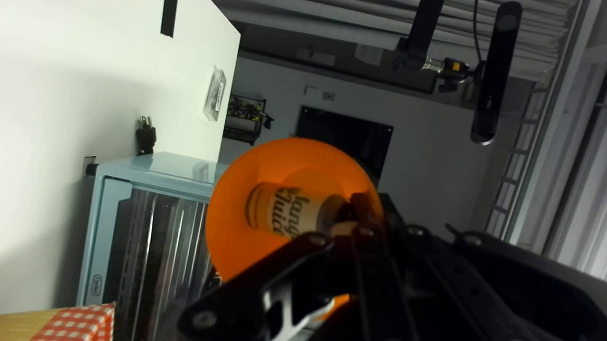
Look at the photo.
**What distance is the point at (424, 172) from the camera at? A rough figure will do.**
388 cm

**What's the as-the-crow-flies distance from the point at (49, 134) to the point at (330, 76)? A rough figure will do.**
374 cm

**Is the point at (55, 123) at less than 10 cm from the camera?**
Nope

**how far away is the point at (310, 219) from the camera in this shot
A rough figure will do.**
16 cm

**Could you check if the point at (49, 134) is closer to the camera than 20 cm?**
Nope

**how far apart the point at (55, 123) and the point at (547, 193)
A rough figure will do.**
269 cm

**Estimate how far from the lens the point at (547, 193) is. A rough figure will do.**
229 cm

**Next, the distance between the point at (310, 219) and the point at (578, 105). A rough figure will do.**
278 cm

